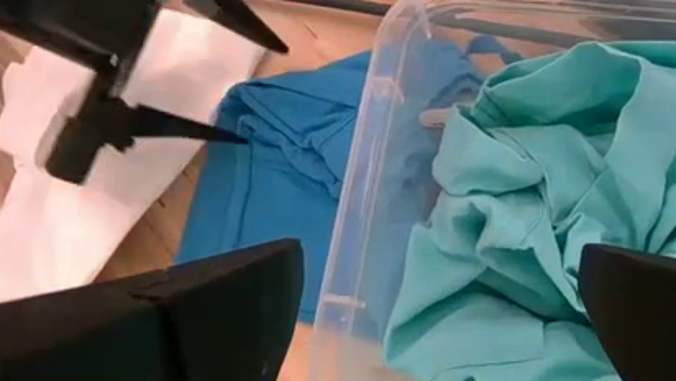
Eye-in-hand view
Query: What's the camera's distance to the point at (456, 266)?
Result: About 23.3 cm.
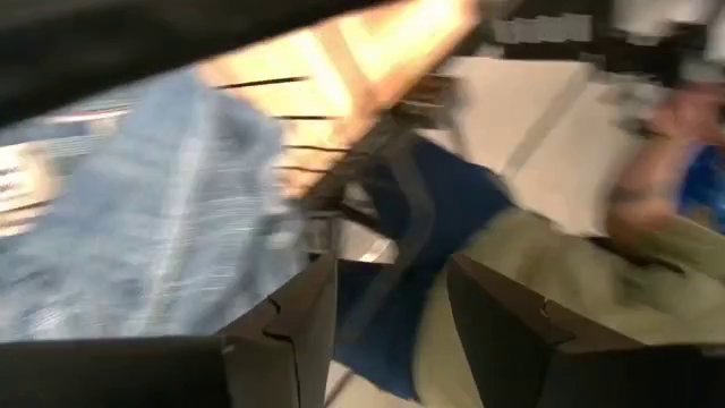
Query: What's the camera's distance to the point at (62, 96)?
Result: About 19.4 cm.
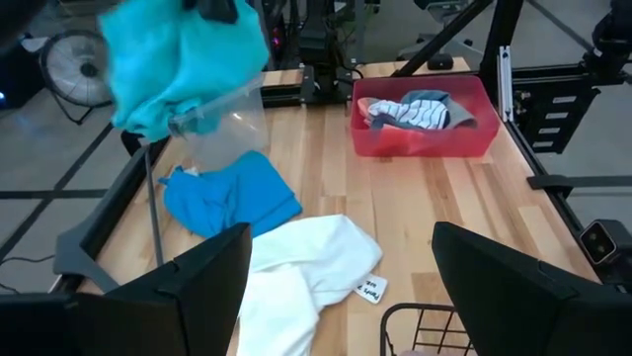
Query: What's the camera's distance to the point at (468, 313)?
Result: About 8.7 cm.
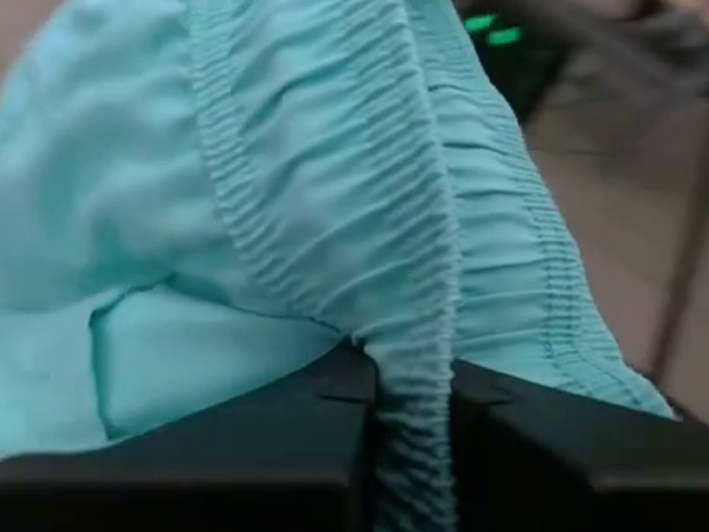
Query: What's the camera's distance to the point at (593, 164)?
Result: About 274.0 cm.
